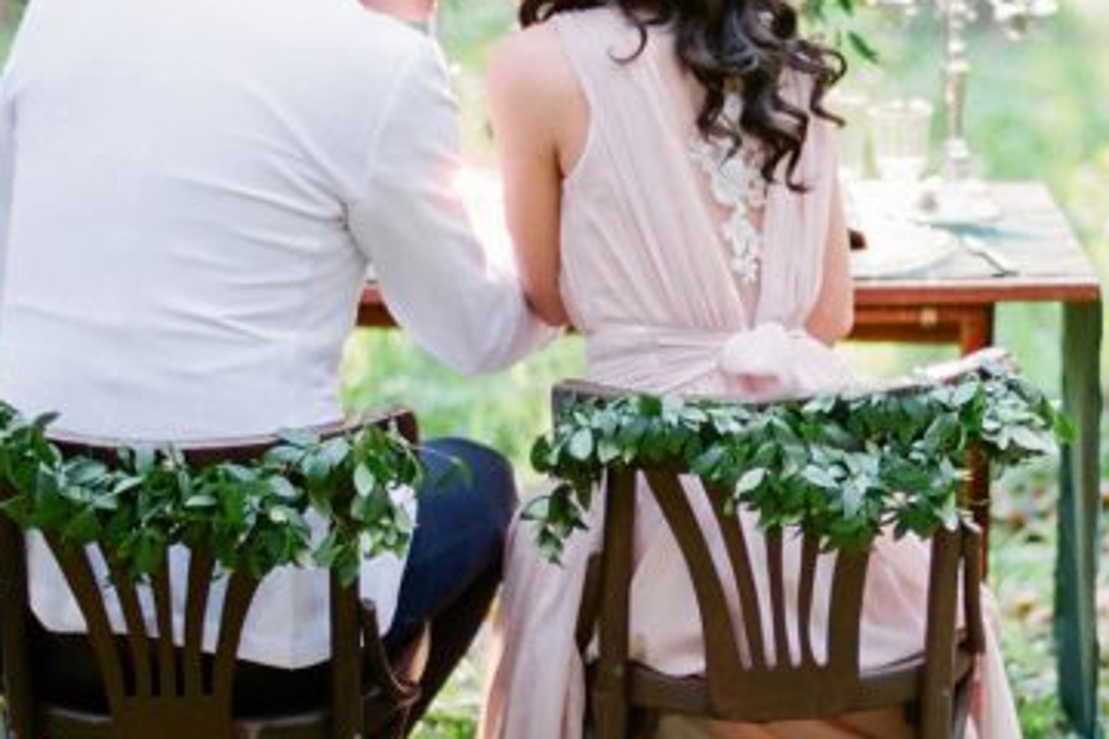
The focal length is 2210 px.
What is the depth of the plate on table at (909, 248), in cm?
379.6
